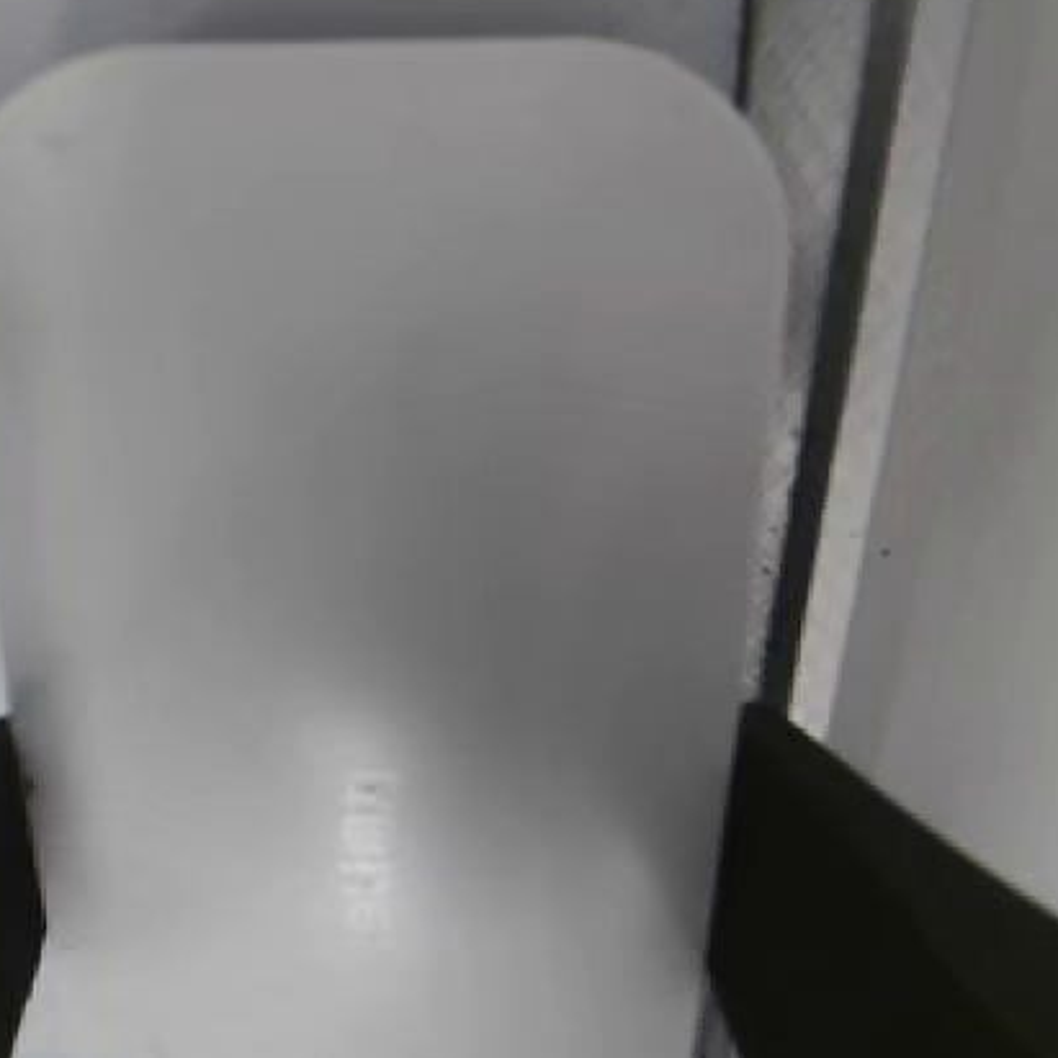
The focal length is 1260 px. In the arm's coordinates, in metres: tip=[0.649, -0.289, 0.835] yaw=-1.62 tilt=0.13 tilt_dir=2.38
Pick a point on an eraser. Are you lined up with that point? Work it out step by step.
Eraser: pixel (364, 477)
Spot straight below the gripper: (369, 797)
Offset right in the picture ≈ 0.000 m
Offset up in the picture ≈ 0.038 m
Picture right, in the arm's axes = (cos(yaw), sin(yaw)) = (cos(-1.62), sin(-1.62)) = (-0.049, -0.999)
Picture up, in the arm's axes = (-sin(yaw), cos(yaw)) = (0.999, -0.049)
Move = offset right * picture right + offset up * picture up = 0.000 * (-0.049, -0.999) + 0.038 * (0.999, -0.049) = (0.038, -0.002) m
Target = tip + move = (0.649, -0.289) + (0.038, -0.002) = (0.687, -0.291) m
Length of the move = sqrt(0.038^2 + (-0.002)^2) = 0.038 m
Lined up (within 0.02 m)? 0.038 >= 0.02, so no
